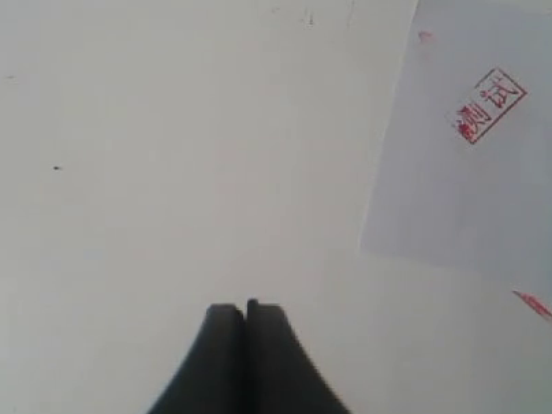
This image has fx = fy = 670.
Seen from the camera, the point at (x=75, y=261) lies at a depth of 29.1 centimeters.
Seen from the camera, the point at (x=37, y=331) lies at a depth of 28.2 centimeters.
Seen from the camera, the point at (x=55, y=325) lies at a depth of 28.3 centimeters.
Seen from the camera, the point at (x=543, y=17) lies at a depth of 34.3 centimeters.
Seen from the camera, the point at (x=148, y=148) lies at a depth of 30.7 centimeters.
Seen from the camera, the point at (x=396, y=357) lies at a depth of 29.4 centimeters.
